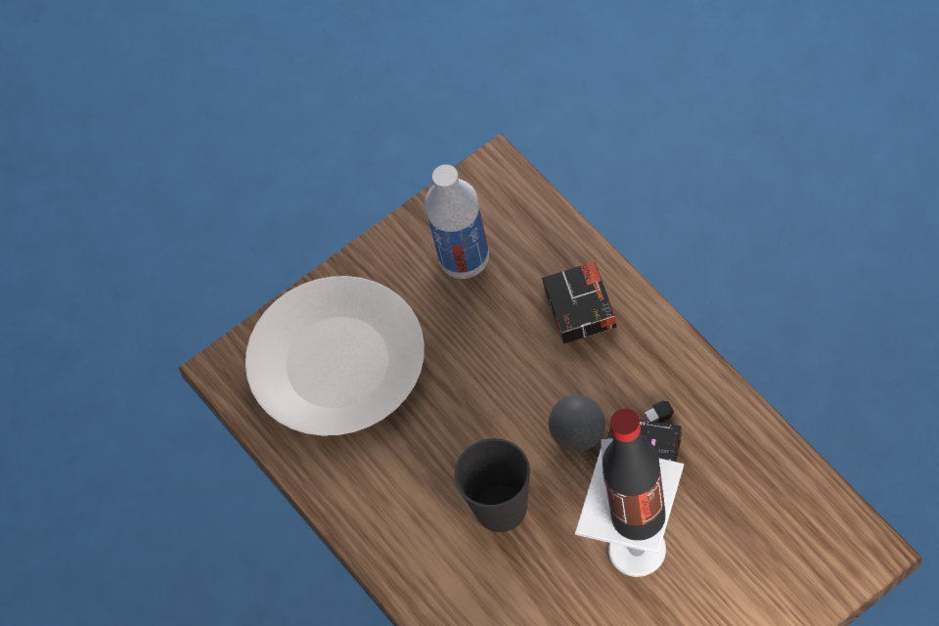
The picture puts the box at (579,302) at a depth of 3.20 metres.
The distance from point (802,492) to the cup at (494,482) is 0.36 metres.
Between the bottle at (633,479) and point (379,243), the nearer to the camera turns out to be the bottle at (633,479).
From the look of it, the plate at (335,355) is 3.23 metres from the camera.
